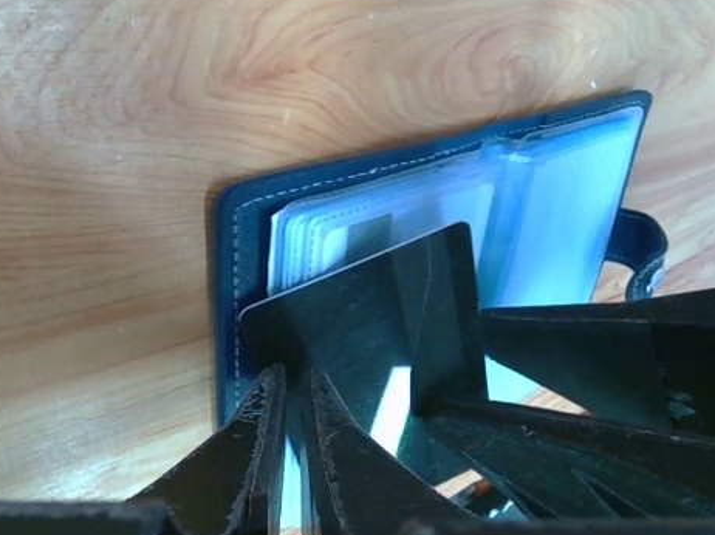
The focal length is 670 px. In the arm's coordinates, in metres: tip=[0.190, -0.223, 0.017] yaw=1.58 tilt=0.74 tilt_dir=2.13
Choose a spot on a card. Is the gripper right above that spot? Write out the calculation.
Card: at (372, 314)
Where the gripper would land: (259, 357)
Offset right in the picture ≈ 0.020 m
Offset up in the picture ≈ 0.013 m
Picture right, in the arm's axes = (cos(yaw), sin(yaw)) = (cos(1.58), sin(1.58)) = (-0.009, 1.000)
Picture up, in the arm's axes = (-sin(yaw), cos(yaw)) = (-1.000, -0.009)
Move = offset right * picture right + offset up * picture up = 0.020 * (-0.009, 1.000) + 0.013 * (-1.000, -0.009) = (-0.013, 0.020) m
Goal = tip + move = (0.190, -0.223) + (-0.013, 0.020) = (0.177, -0.203) m
Length of the move = sqrt((-0.013)^2 + 0.020^2) = 0.024 m
Lined up (within 0.02 m)? 0.024 >= 0.02, so no
